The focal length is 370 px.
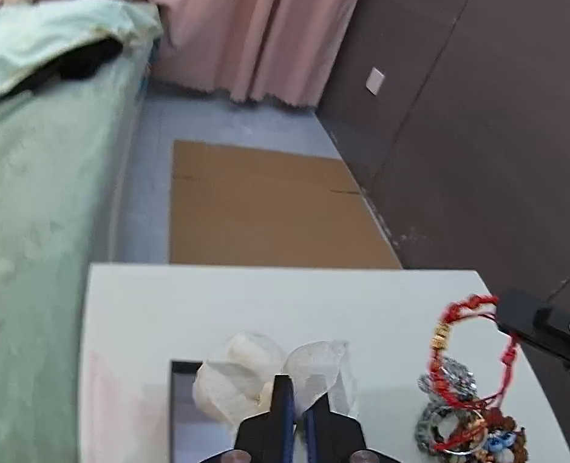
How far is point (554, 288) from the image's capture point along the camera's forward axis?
0.633m

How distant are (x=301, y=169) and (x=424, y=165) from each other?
0.491 m

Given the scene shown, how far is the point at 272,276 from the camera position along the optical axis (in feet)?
1.142

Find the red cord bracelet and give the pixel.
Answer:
(470, 353)

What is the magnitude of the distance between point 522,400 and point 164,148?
129.0cm

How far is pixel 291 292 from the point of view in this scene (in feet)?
1.110

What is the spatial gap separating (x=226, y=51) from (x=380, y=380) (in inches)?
61.16

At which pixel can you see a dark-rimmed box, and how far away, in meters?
(184,414), 0.225 meters

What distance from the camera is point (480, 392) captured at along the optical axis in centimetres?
30.7

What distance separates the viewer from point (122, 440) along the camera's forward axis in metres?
0.199

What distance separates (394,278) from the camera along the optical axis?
39.5cm

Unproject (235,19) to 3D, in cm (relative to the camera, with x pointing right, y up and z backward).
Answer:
(-21.0, 90.5, -139.0)

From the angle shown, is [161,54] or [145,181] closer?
[145,181]

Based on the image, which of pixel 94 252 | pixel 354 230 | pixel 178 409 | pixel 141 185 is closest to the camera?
pixel 178 409

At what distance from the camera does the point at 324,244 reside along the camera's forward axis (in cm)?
112.0

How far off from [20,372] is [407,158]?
116.8 centimetres

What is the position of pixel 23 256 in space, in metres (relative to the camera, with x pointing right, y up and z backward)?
(-0.239, -0.013, -0.283)

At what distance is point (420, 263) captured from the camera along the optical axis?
1065 mm

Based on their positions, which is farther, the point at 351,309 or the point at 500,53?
the point at 500,53

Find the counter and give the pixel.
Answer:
(269,298)
